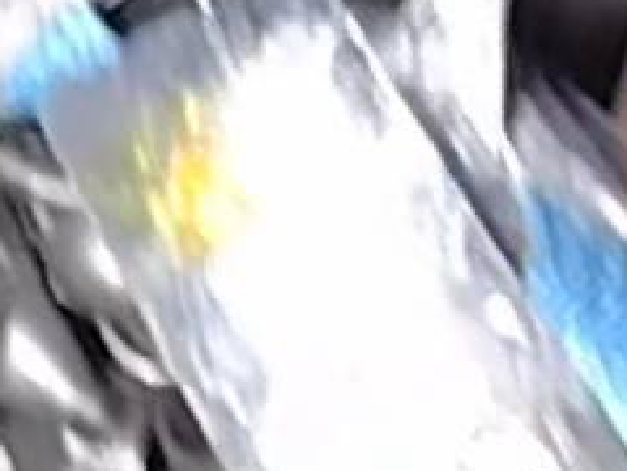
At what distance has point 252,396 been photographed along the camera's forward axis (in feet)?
1.859

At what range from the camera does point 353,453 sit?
566mm

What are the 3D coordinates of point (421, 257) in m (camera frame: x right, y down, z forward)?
(0.037, 0.008, 0.596)

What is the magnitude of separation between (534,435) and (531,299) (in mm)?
50

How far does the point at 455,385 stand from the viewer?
578 mm

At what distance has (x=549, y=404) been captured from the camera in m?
0.577

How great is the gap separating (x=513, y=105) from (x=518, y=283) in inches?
2.86

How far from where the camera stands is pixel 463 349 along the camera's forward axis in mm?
582

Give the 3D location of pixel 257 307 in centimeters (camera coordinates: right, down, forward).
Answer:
(-1.9, 2.4, 57.8)

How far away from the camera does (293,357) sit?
0.573m

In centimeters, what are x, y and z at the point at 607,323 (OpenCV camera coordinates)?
(10.0, 3.0, 60.0)

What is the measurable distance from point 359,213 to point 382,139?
1.24 inches

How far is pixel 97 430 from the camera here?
70.0 cm

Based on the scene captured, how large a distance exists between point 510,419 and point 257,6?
175mm

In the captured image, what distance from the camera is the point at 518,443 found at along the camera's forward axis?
570mm

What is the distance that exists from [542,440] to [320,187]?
0.379 feet

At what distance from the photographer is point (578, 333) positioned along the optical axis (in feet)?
1.959

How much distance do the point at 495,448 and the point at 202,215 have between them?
12.6 centimetres
